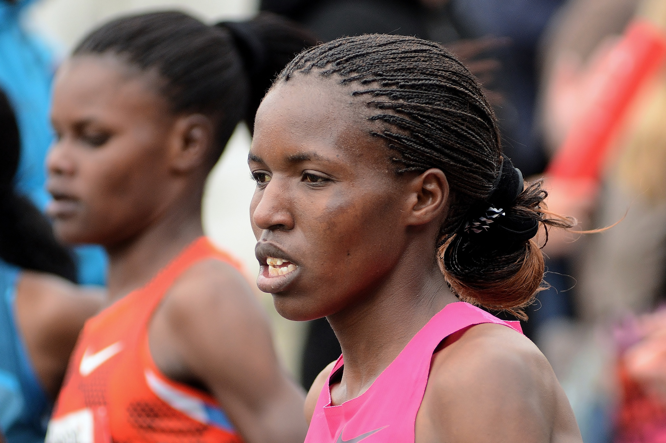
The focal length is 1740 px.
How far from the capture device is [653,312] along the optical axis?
757 centimetres

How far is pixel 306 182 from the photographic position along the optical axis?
3.38 metres

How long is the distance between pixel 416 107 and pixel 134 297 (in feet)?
7.71

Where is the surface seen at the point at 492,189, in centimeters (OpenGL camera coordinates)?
(32, 7, -353)

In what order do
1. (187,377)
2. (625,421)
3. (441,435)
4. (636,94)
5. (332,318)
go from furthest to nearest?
(636,94)
(625,421)
(187,377)
(332,318)
(441,435)

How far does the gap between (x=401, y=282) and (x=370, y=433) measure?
359mm

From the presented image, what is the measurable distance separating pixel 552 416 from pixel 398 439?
0.28m

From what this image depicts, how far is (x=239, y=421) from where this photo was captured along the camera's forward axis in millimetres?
4789

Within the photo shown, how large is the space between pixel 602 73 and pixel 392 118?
18.5ft

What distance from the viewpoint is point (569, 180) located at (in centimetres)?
844

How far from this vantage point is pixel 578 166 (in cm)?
845

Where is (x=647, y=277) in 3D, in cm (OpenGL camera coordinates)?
(141, -25, -783)

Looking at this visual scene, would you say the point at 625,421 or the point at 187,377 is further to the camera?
the point at 625,421

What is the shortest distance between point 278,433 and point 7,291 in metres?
2.51

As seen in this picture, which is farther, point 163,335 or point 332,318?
point 163,335

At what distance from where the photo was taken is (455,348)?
3215 millimetres

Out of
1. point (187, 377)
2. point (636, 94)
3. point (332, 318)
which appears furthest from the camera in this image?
point (636, 94)

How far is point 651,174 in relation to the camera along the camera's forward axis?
7922 mm

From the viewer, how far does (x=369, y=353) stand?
3.58 metres

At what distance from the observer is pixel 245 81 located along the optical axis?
605 centimetres

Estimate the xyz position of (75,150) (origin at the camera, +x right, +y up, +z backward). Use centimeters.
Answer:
(-81, 22, -548)

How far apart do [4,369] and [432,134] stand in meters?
3.55
